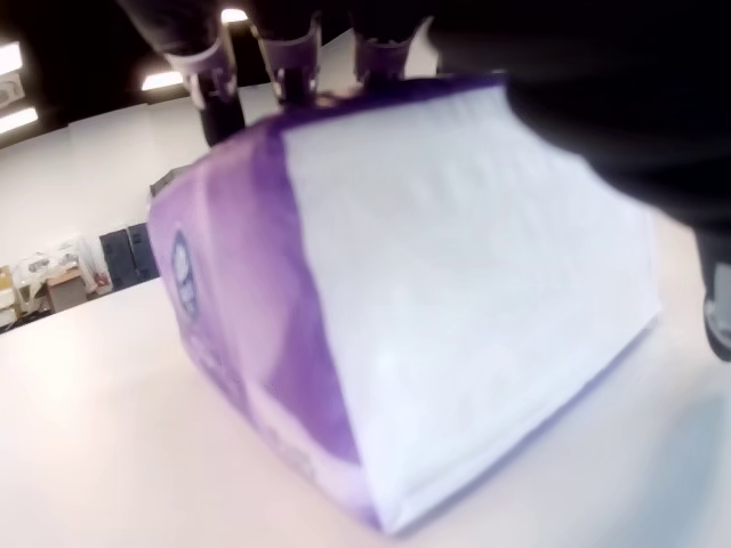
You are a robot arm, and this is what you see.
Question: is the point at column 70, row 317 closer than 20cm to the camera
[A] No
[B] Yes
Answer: A

